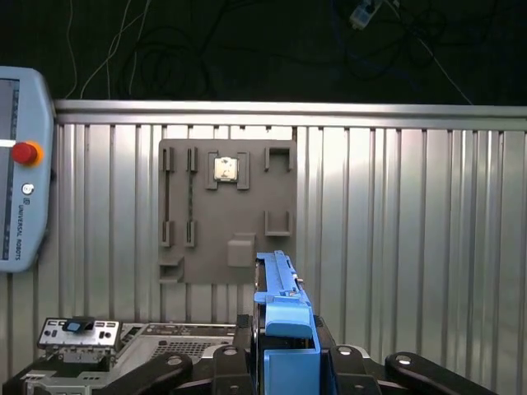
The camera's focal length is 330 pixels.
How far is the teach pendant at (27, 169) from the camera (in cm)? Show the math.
Actual span ~ 28.8 cm
Edge pixels: (27, 68), (27, 269)
Apparent span = 269 - 68 = 201 px
Depth = focal length * actual span / apparent span = 330 * 28.8 / 201 = 47.3 cm
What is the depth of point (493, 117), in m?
0.49
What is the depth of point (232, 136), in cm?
49.2
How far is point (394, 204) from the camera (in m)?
0.49
